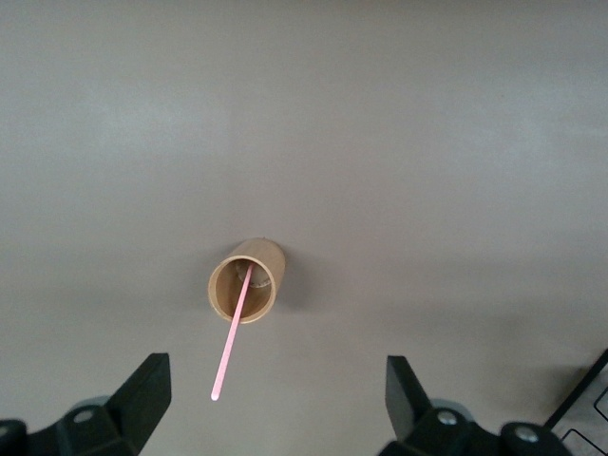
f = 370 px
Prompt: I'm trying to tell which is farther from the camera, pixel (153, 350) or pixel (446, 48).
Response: Pixel (153, 350)

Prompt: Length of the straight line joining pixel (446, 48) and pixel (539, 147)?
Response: About 187 mm

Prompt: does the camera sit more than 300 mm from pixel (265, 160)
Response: Yes

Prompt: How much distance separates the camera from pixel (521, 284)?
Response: About 534 mm

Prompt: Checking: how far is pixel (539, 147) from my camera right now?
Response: About 506 mm

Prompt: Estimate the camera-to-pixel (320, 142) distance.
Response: About 515 mm

